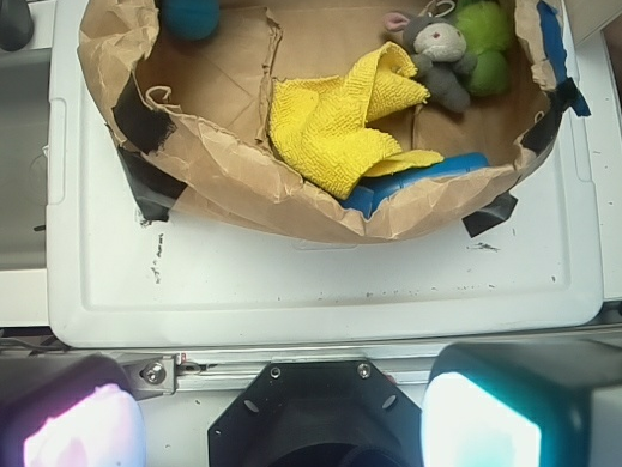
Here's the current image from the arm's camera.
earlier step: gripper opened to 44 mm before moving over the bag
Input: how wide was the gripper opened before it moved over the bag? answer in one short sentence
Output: it was opened to 44 mm.
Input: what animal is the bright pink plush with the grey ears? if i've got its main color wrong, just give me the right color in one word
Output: grey
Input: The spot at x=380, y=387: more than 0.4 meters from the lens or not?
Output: No
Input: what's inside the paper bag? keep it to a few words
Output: yellow cloth, plush toys, blue items
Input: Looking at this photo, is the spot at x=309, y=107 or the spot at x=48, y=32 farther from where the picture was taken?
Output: The spot at x=48, y=32
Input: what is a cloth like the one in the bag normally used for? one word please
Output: cleaning
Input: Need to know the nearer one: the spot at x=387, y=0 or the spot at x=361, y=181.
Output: The spot at x=361, y=181
